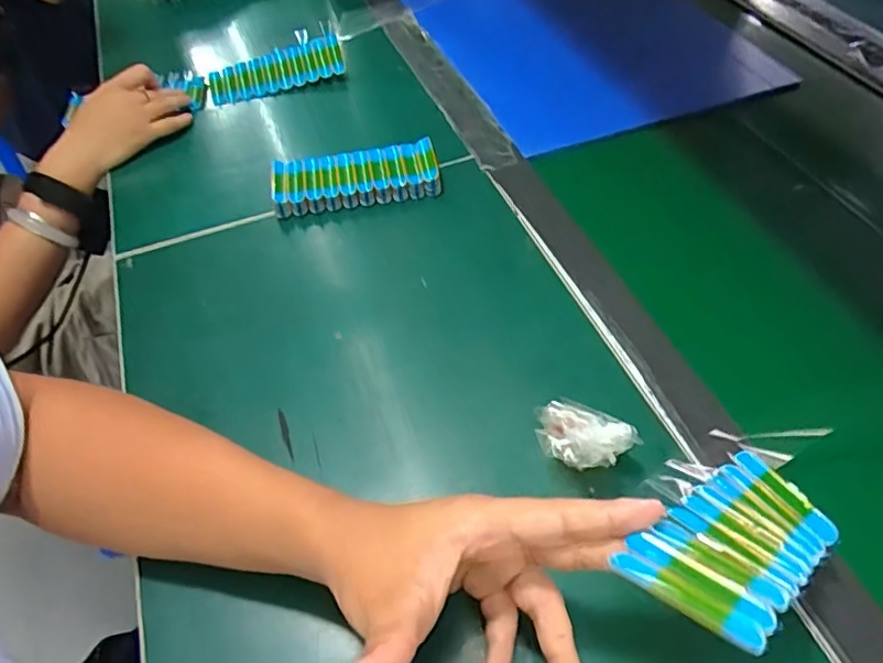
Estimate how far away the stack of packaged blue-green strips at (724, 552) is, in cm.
29.8
